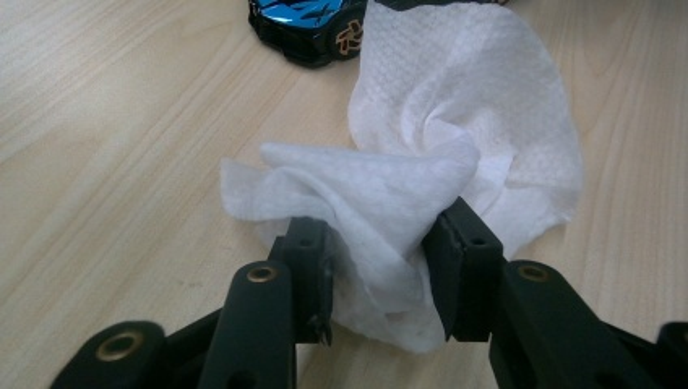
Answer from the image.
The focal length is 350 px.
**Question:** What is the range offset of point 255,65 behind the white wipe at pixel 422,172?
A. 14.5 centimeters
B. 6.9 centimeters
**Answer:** B.

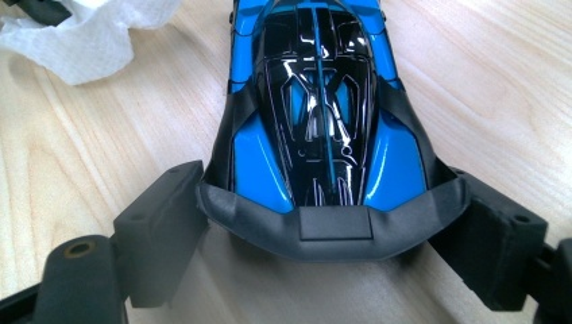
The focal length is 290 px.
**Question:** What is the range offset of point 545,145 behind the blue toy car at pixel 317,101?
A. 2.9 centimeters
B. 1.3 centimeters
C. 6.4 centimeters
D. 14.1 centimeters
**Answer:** A.

